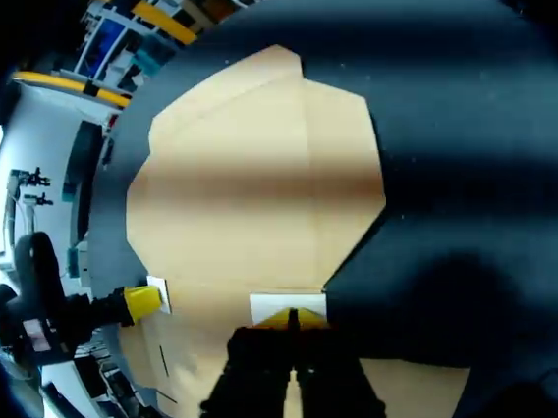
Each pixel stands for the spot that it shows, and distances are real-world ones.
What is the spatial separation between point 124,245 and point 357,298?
296 millimetres

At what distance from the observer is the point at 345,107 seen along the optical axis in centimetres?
10.1

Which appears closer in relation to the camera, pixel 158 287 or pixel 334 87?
pixel 334 87

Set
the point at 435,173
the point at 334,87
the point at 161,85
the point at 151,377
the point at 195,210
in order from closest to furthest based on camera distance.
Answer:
the point at 435,173, the point at 334,87, the point at 195,210, the point at 151,377, the point at 161,85

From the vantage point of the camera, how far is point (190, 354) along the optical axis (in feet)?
0.457

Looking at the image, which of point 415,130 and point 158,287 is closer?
point 415,130

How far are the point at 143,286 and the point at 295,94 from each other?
0.793 ft

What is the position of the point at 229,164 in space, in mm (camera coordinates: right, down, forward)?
(-34, -31, 137)

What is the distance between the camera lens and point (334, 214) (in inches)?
3.84

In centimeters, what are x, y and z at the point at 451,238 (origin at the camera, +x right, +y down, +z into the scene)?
(8.1, 1.2, 7.1)

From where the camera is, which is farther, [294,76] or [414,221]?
[294,76]

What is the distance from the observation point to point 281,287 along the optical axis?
0.350ft

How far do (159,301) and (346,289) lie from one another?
0.168 meters

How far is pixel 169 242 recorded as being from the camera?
162 mm

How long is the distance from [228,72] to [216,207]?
0.415 feet

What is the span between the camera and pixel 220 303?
0.415ft

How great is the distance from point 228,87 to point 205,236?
12.5 cm

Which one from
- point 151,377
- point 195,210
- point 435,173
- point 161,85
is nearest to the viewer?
point 435,173

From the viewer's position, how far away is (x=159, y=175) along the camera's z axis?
18.5 cm

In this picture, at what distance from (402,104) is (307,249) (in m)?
0.099

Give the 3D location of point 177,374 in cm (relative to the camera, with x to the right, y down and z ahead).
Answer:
(-11.6, 17.6, 15.0)

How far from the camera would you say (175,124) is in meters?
0.183

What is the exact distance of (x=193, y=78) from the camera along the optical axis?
7.97 inches
